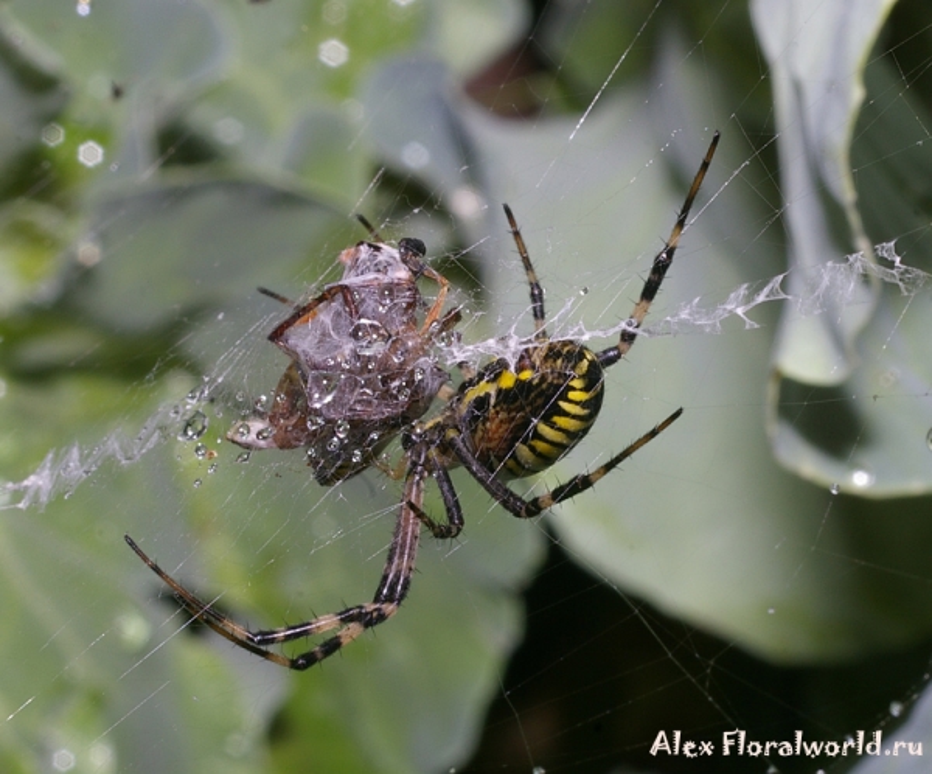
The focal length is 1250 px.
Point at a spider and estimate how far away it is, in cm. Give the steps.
Pixel: (485, 445)
Endpoints: (257, 655), (718, 137)
Span in pixels = √((718 − 257)² + (655 − 137)²) = 693 px
Real span ≈ 4.6 cm
Distance = focal length × real span ÷ span in pixels = 1250 × 4.6 ÷ 693 = 8.3 cm
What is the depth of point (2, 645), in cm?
7.4
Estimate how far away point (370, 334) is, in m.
0.077
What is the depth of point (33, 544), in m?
0.076
